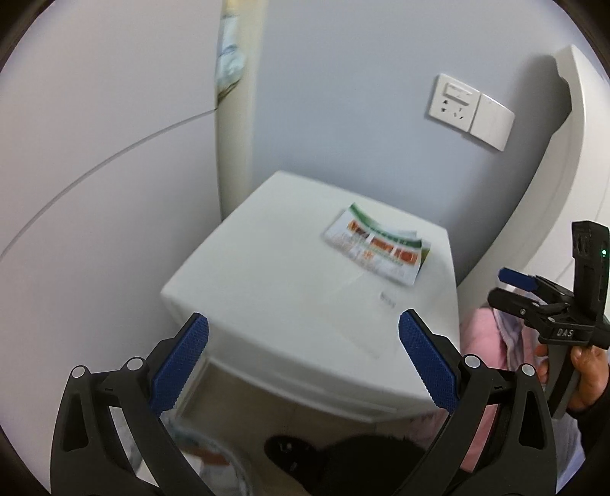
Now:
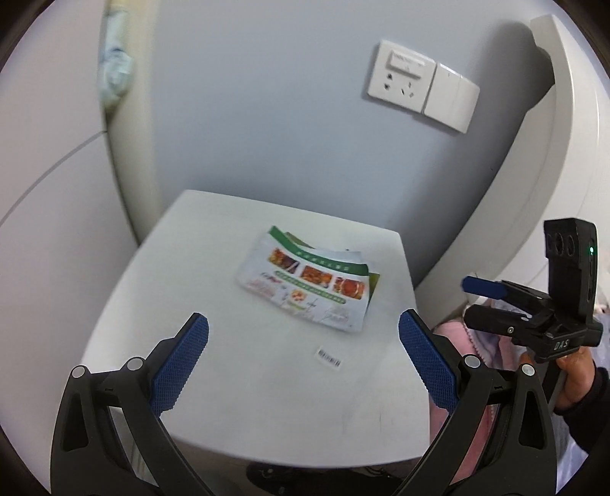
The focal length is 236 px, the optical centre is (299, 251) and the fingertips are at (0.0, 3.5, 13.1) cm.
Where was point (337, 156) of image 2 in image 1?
[403, 160]
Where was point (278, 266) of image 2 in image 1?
[354, 233]
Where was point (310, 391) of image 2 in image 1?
[373, 318]
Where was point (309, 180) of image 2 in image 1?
[380, 177]
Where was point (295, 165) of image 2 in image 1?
[370, 163]
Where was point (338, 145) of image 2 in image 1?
[404, 152]
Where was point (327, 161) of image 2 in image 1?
[395, 163]
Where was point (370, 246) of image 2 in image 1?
[424, 232]
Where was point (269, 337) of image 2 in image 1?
[346, 277]
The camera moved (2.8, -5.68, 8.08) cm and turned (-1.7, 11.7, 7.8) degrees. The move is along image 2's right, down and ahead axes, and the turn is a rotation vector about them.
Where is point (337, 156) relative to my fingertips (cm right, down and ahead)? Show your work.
In image 1: (403, 160)
Lens distortion: too large to triangulate
Depth by eye ≈ 32.7 cm
Right of the camera ≈ 5.6 cm
Down from the camera ≈ -14.1 cm
From the fingertips = (right, down, depth) - fingertips = (5.6, -14.1, 32.7) - (0.0, 3.5, 13.1) = (5.6, -17.6, 19.6) cm
Between the fingers? no
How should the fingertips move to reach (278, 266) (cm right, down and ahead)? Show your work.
In image 1: (354, 233)
Lens distortion: small
With the camera's turn undone = (354, 233) rotated by (1.7, -11.7, -7.8) degrees = (302, 223)
Disparity in y = 223 - 266 = -43 px
Pixels from centre = 223 - 251 = -28 px
Depth = (focal length × move down - pixels from centre × move ahead) / disparity = (236 × (-5.68) - (-28) × 8.08) / (-43) = (-1340.48 - (-226.24)) / (-43) = -1114.24 / (-43) = 25.9 cm
Right of the camera = (x - centre x) × depth / focal length = (278 - 299) × 25.9 / 236 = -2.3 cm
Down from the camera = (y - centre y) × depth / focal length = (266 - 251) × 25.9 / 236 = 1.6 cm
From the fingertips = (right, down, depth) - fingertips = (-2.3, 1.6, 25.9) - (0.0, 3.5, 13.1) = (-2.3, -1.9, 12.8) cm
Between the fingers? no
